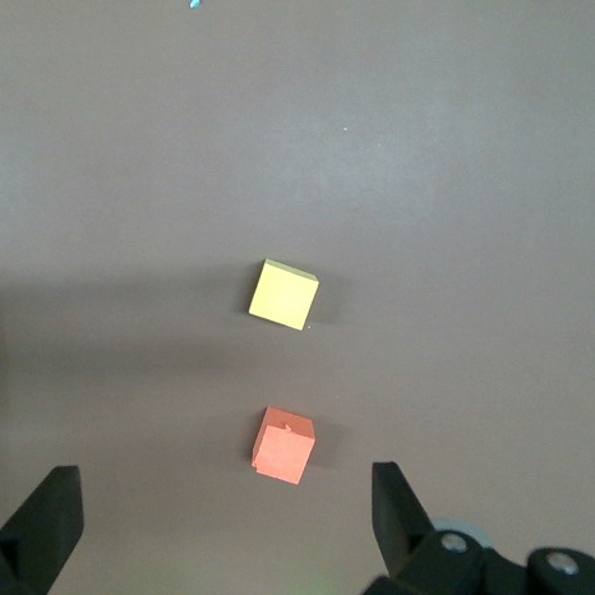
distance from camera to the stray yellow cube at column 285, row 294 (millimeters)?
It's 545 mm away.

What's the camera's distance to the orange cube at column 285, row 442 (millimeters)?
It's 574 mm away.

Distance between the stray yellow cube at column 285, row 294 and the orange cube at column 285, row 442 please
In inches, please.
About 6.9 in apart.

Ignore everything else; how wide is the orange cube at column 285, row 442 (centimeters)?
My estimate is 6.3 cm.

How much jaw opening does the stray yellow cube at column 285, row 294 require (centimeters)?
The stray yellow cube at column 285, row 294: about 6.0 cm.

